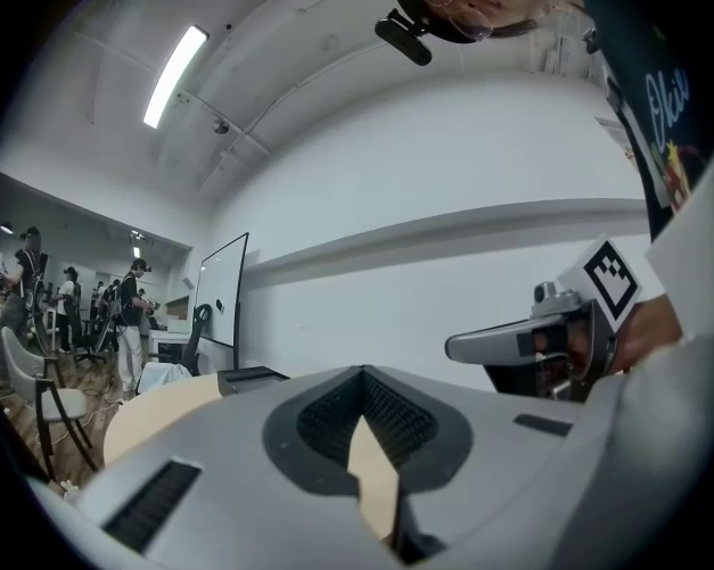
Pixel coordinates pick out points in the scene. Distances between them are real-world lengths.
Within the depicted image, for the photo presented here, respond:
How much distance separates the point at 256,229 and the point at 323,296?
3.249ft

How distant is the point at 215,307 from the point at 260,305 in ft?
1.382

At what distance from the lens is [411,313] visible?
0.850m

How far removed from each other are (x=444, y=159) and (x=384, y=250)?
624mm

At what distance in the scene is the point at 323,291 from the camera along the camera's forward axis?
113.3cm

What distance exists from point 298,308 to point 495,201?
4.376 feet

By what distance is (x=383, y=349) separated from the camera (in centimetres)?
88.2

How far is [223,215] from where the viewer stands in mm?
2084

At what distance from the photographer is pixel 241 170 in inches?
77.51

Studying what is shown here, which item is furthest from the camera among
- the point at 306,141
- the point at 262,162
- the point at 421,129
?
the point at 262,162

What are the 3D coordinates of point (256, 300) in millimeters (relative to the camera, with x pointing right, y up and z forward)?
(-942, -151, 1484)

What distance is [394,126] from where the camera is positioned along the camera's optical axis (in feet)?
3.131

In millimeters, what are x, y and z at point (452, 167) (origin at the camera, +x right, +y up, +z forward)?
(497, 614, 721)

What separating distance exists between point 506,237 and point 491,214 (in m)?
0.145

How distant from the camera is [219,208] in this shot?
7.613 feet

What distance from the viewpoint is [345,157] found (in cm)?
109.3

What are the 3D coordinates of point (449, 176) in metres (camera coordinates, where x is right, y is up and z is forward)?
(0.467, 0.551, 0.722)

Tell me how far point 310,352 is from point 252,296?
899 millimetres

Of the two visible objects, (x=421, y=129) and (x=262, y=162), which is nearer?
(x=421, y=129)

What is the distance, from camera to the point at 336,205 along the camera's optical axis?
3.343ft

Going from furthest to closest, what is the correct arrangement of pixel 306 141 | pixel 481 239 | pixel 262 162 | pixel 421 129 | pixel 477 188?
pixel 262 162 > pixel 306 141 > pixel 421 129 > pixel 481 239 > pixel 477 188

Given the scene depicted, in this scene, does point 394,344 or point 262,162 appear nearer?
point 394,344
